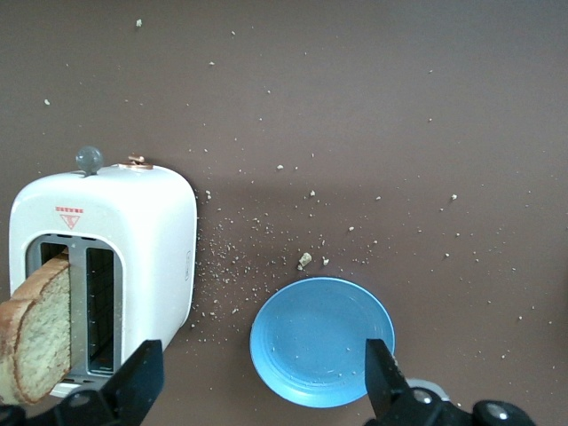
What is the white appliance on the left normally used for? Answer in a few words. Toasting bread
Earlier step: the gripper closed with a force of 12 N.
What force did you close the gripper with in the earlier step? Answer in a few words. 12 N
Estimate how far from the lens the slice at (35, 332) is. About 272 millimetres
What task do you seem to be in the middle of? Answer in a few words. Handling bread at the toaster
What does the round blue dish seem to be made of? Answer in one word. Plastic
